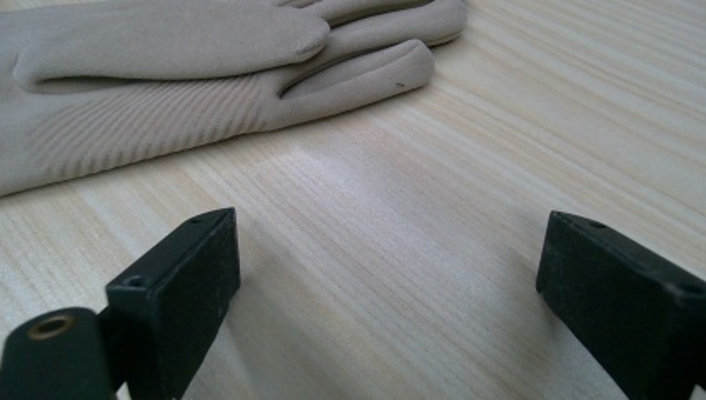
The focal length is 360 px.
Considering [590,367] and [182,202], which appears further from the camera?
[182,202]

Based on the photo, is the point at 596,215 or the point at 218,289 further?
the point at 596,215

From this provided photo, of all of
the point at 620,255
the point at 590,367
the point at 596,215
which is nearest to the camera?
the point at 620,255

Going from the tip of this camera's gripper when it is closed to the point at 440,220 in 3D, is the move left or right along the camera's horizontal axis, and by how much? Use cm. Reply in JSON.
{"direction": "right", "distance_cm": 1.9}

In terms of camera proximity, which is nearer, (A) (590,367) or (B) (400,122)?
(A) (590,367)

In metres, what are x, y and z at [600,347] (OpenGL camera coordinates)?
(0.047, -0.028, -0.068)

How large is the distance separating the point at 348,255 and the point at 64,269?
0.274 feet

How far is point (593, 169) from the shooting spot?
0.405 ft

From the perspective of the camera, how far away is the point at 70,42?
0.13 metres

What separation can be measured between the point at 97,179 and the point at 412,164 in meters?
0.11

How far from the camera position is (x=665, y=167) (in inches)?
4.86

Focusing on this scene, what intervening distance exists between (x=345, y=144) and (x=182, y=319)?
0.265ft

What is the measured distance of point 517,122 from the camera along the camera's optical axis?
133mm

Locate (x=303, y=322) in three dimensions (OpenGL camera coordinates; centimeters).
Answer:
(-1.3, -3.4, -9.9)

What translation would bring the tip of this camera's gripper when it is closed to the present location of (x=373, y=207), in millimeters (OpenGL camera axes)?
(-2, 4, -4)

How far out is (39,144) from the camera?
120 millimetres

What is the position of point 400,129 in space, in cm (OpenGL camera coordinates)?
(1.7, 2.5, -13.1)

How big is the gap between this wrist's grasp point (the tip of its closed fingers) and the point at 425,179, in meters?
0.02

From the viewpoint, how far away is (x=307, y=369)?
9.4cm

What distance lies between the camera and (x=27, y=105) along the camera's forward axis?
12.6cm

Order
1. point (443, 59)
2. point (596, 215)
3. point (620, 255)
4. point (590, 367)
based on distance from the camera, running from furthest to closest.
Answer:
1. point (443, 59)
2. point (596, 215)
3. point (590, 367)
4. point (620, 255)

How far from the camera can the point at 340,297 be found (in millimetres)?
102

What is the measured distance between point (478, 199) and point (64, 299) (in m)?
0.13

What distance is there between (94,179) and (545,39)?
184mm

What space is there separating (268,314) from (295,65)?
0.275 ft

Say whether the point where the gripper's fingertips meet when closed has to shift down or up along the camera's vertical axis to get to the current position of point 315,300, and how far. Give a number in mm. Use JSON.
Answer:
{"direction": "down", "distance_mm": 22}

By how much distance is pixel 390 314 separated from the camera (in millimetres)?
100
